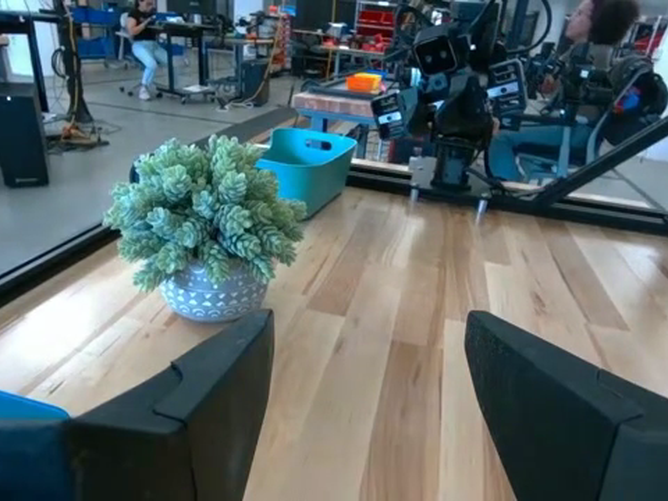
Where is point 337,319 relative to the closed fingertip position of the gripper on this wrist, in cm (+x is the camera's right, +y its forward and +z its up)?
(-0.8, 29.6, -4.2)

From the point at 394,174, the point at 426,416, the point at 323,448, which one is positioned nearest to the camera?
the point at 323,448

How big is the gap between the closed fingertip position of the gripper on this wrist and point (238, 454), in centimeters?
4.4

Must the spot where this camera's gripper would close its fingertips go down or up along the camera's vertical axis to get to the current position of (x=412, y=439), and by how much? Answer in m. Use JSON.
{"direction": "down", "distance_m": 0.101}

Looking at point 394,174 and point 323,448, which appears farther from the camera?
point 394,174

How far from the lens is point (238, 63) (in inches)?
203.47

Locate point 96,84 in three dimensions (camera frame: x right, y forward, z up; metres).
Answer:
(-2.953, 5.606, 2.070)

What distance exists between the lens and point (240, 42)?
5032 millimetres

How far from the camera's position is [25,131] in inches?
116.38

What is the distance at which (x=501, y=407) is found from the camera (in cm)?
8.8

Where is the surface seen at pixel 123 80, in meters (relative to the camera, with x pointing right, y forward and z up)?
(-2.649, 5.663, 2.142)

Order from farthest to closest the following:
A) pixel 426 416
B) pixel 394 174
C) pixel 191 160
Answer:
pixel 394 174 > pixel 191 160 > pixel 426 416

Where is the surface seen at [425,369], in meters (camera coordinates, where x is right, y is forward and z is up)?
(0.072, 0.353, -0.093)

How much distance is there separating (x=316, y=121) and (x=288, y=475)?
66.84 inches

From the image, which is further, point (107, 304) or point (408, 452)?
point (107, 304)

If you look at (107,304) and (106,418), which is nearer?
(106,418)

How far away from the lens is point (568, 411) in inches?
2.64

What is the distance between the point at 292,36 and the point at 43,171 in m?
2.972

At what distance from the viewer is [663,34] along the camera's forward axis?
3685 millimetres

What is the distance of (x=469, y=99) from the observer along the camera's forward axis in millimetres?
512

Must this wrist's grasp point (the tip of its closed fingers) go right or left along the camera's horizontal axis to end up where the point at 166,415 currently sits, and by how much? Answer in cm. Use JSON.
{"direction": "left", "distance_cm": 3.3}

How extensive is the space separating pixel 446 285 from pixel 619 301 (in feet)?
0.626

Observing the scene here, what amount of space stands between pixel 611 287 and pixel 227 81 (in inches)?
215.64

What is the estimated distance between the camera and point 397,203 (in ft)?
2.305

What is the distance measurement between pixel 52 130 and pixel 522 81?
14.537 ft

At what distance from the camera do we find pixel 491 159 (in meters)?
1.531

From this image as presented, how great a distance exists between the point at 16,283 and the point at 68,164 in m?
3.700
